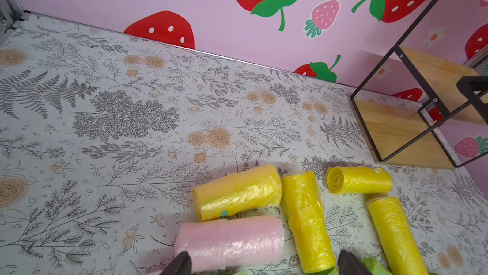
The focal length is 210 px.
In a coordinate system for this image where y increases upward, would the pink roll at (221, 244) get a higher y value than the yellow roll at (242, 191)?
no
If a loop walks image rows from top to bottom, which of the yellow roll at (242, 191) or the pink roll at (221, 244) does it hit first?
the yellow roll
